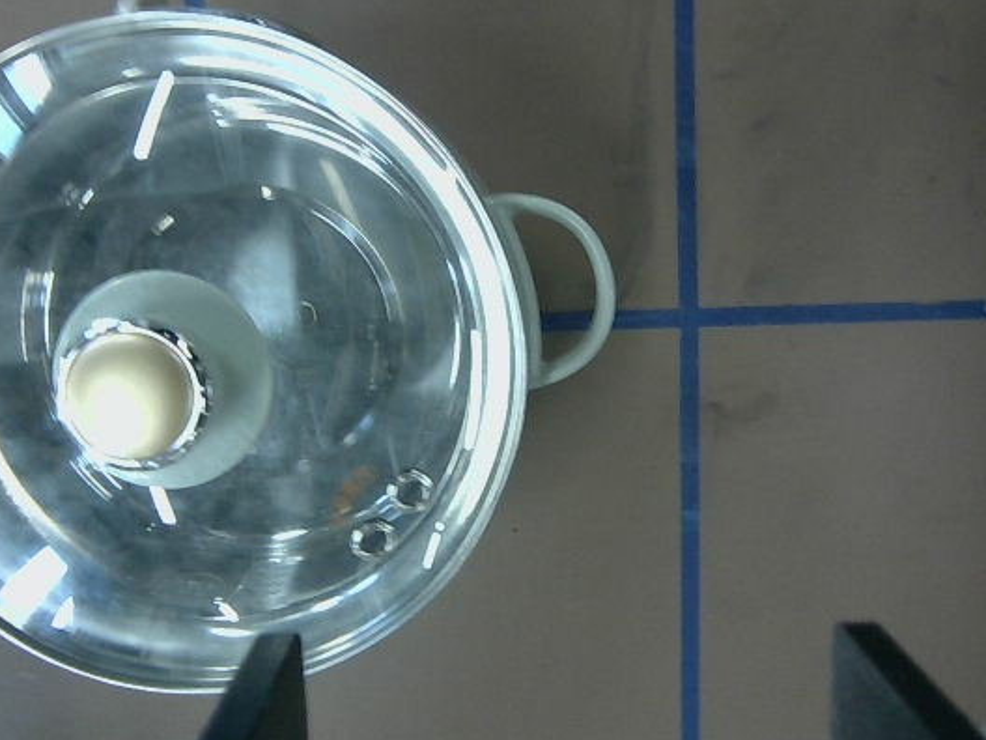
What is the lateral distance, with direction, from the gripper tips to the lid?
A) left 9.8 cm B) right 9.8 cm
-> A)
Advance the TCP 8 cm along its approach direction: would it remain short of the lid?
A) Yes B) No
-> A)
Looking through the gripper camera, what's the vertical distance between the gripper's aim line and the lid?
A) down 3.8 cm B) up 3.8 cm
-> B)
